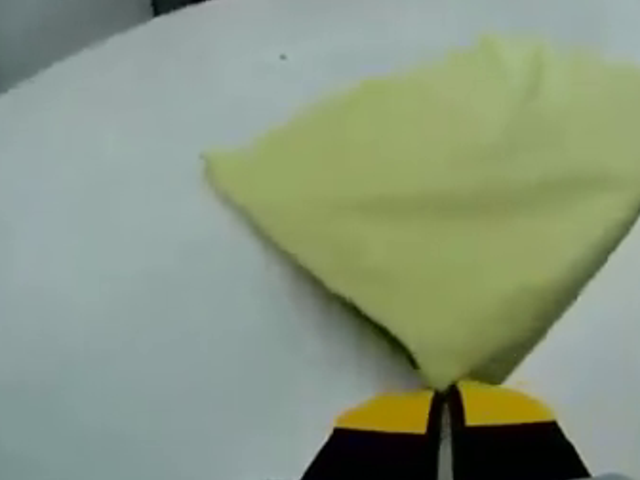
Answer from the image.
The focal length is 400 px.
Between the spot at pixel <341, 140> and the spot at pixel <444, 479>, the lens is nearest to the spot at pixel <444, 479>.
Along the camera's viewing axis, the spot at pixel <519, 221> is 0.175 m out.
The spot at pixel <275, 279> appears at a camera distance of 0.188 m.
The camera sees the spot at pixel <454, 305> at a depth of 0.147 m.
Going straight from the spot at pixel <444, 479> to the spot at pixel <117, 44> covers 0.836 m.
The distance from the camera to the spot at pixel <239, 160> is 0.258 m.
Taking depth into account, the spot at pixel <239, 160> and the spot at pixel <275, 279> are 0.103 m apart.
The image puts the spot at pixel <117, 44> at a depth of 0.660 m.
